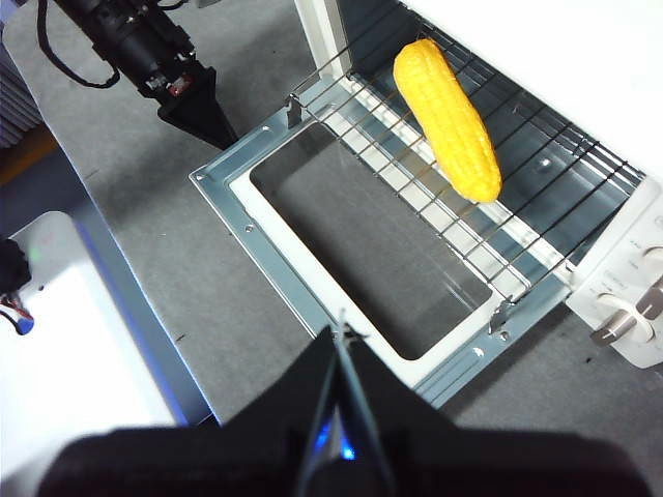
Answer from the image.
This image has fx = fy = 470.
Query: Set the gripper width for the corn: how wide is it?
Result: Roughly 4.0 cm
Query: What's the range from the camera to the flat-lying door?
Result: Roughly 43.0 cm
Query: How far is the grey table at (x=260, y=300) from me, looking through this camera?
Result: Roughly 41.5 cm
